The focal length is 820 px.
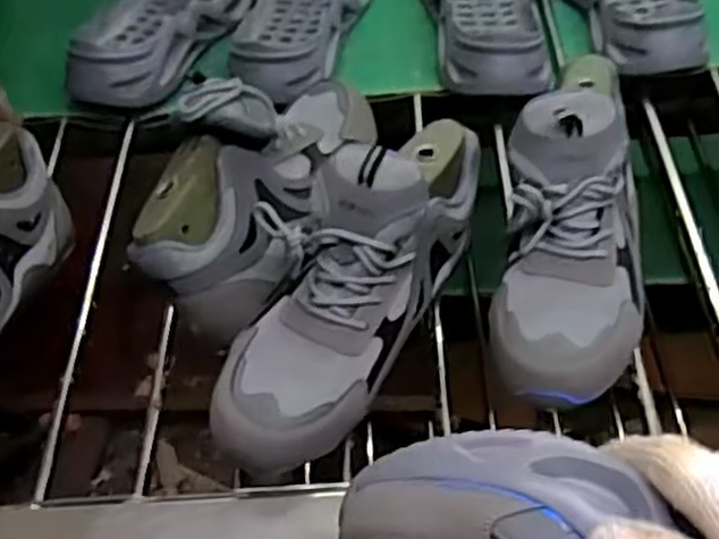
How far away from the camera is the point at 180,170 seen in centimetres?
59.9

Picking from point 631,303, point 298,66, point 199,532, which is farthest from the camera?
point 298,66

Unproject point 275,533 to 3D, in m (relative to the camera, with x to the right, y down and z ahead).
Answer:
(-0.052, 0.163, 0.486)

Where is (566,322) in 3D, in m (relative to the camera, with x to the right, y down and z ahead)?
(0.135, 0.037, 0.537)

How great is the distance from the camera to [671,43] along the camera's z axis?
30.87 inches

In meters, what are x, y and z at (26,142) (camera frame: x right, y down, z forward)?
(-0.261, -0.096, 0.664)

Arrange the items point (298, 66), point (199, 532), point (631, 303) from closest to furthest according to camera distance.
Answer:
point (199, 532) < point (631, 303) < point (298, 66)

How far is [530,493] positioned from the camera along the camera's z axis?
1.182 ft

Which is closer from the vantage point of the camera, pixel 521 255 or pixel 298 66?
pixel 521 255

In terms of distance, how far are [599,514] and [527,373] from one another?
190 mm

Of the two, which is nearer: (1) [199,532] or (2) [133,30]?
(1) [199,532]

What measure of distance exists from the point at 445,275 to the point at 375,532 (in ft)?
0.865

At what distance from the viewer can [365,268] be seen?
53.1 centimetres

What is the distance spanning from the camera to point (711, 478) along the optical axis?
0.321m

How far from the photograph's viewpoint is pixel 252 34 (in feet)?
2.868

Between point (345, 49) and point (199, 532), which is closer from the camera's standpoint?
point (199, 532)

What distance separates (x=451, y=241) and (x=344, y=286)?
10.9cm

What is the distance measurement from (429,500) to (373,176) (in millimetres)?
230

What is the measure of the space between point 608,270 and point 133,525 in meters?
0.359

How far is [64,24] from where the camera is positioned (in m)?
0.961

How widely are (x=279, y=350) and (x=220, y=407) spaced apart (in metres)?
0.055

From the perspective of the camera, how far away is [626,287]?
574 mm

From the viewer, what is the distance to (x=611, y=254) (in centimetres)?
57.6
